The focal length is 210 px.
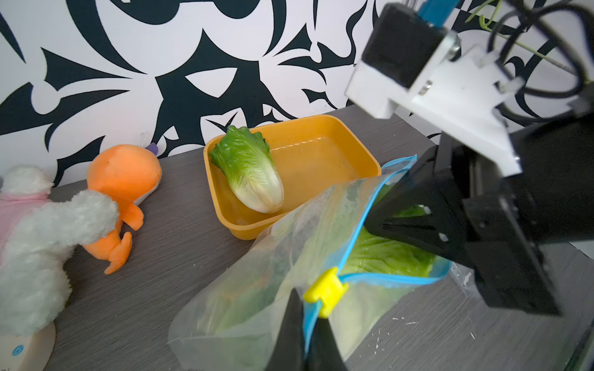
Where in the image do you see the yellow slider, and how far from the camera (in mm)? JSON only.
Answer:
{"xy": [327, 288], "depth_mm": 77}

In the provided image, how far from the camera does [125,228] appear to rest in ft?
1.334

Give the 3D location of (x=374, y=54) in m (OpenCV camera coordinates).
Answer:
(0.038, -0.059, 0.100)

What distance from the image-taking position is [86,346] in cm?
30.6

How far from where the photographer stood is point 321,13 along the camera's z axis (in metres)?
0.529

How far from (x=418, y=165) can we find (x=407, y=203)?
0.082 ft

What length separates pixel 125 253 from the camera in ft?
1.180

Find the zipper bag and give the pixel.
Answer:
(254, 293)

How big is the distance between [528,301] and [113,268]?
47.8 centimetres

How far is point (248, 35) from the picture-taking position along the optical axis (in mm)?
477

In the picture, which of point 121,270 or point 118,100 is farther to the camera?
point 118,100

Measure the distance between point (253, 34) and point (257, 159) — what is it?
290mm

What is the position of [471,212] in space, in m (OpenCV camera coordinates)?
(0.081, 0.012, 0.098)

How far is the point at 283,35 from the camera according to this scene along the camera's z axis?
1.689 feet

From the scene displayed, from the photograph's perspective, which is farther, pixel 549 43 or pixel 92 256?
pixel 549 43

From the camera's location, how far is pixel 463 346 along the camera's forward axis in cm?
33.5

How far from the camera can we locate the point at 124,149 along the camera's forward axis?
0.391 meters

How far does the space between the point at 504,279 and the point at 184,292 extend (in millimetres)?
398

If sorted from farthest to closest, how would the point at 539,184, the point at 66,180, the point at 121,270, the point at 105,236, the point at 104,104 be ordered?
1. the point at 66,180
2. the point at 104,104
3. the point at 121,270
4. the point at 105,236
5. the point at 539,184
